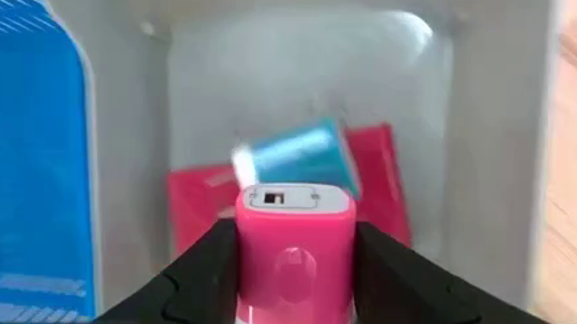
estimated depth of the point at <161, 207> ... 19.4 cm
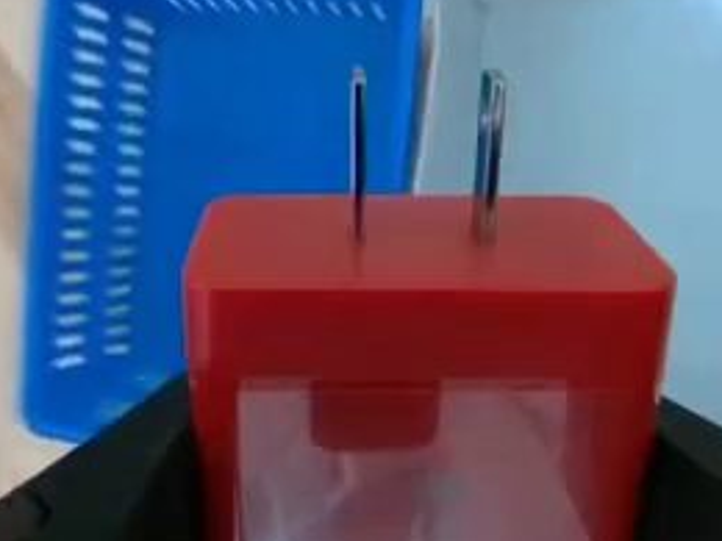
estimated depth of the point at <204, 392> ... 8.3 cm
